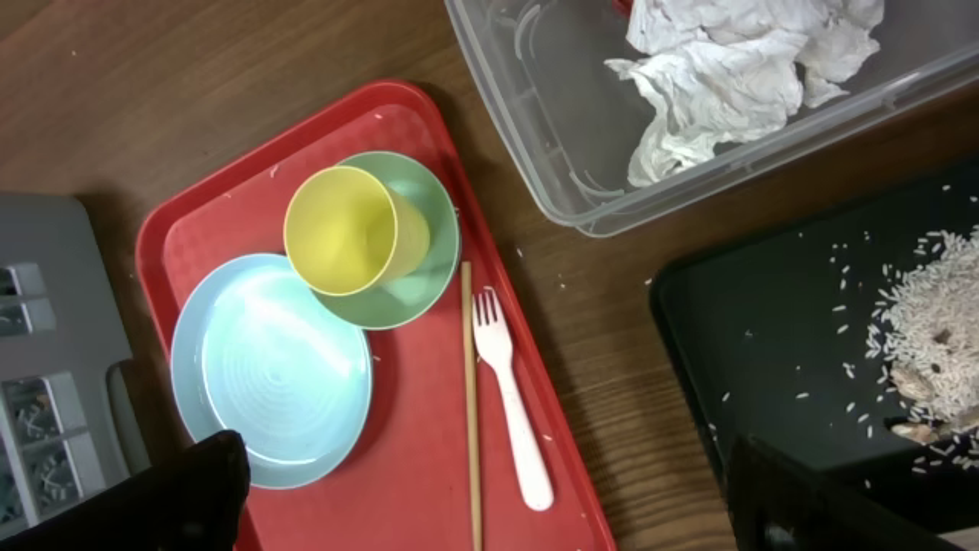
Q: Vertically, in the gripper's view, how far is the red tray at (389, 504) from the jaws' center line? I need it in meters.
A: down: 0.250
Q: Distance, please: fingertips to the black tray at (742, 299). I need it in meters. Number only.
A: 0.282
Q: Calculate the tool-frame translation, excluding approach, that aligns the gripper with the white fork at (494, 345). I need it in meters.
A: right: 0.006, down: 0.121
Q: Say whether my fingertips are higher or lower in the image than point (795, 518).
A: Higher
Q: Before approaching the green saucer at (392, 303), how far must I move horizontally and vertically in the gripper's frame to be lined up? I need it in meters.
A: left: 0.065, down: 0.089
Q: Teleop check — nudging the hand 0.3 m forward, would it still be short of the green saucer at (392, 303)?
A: No
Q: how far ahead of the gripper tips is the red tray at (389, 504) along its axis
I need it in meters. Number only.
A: 0.203
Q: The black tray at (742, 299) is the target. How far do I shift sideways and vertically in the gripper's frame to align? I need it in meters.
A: right: 0.166, down: 0.077
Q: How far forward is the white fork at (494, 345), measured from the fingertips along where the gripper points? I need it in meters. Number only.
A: 0.228
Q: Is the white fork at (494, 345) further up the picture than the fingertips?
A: Yes
